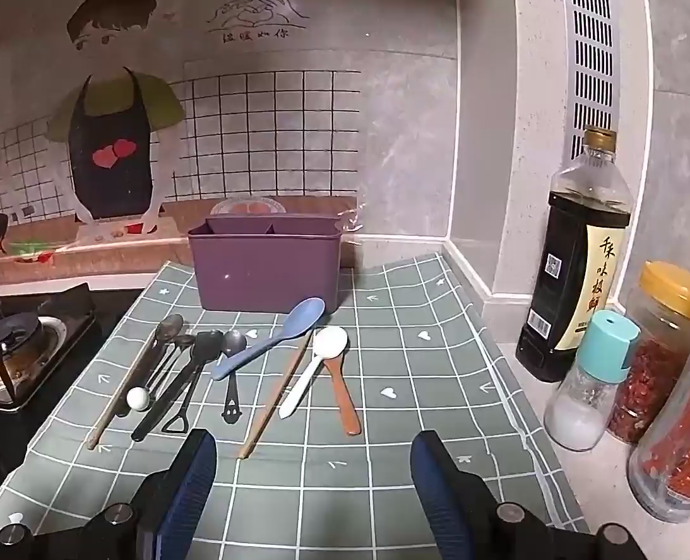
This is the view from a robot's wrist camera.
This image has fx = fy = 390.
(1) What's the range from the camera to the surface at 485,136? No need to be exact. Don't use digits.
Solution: Forty-four centimetres
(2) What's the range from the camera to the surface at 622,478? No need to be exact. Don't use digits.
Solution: Twenty-five centimetres
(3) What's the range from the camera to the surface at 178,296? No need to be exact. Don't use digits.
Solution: Fifty-two centimetres
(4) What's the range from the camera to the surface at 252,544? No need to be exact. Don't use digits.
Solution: Twenty centimetres
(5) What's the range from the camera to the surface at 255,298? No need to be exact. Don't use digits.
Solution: Forty-eight centimetres
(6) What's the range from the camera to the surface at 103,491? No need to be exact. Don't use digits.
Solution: Twenty-two centimetres
